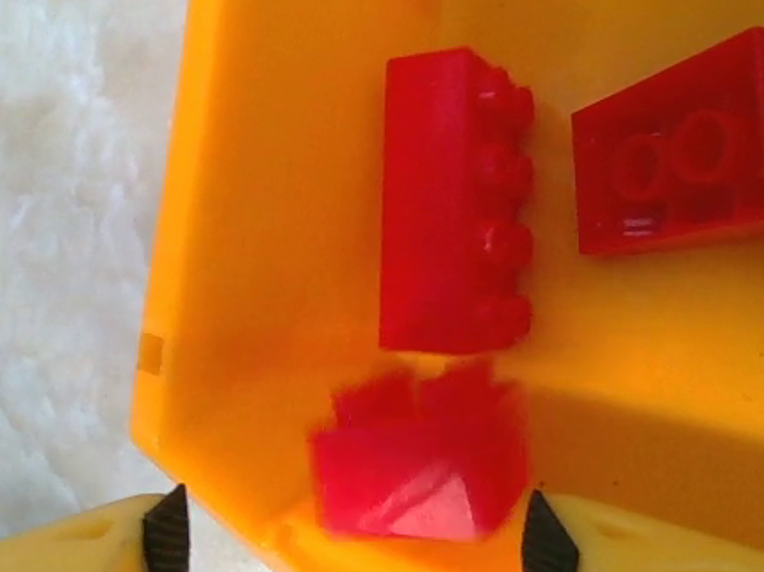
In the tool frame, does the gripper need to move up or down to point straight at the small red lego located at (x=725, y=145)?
Move the gripper up.
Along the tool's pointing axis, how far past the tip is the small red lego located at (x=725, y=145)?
Around 4.6 centimeters to go.
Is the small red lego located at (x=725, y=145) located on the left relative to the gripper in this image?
No
